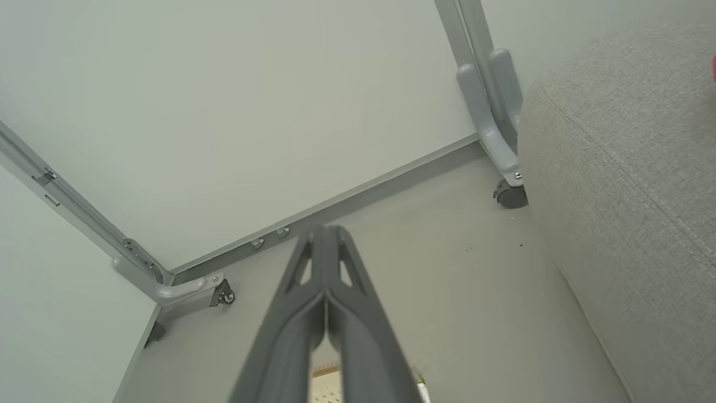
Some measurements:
**what is distance of the spot at (321, 135) to the camera**
~0.877 meters

**Estimate the real-world distance between the spot at (492, 15) and the spot at (130, 399).**
~1.175 meters

**How far is the spot at (423, 227) from where the picture was taken?**
~0.864 meters

**From where this photo was taken, how far away is the spot at (70, 114)?**
~0.793 meters

**So how far away from us is the spot at (712, 23) in this picture?**
~0.350 meters

**which is deeper the spot at (492, 15) or the spot at (130, 399)**
the spot at (130, 399)

**Q: distance between the spot at (712, 23) and the spot at (537, 37)?**
~0.468 meters

**Where along the depth axis is the spot at (537, 37), counting from the camera?**
~0.785 meters

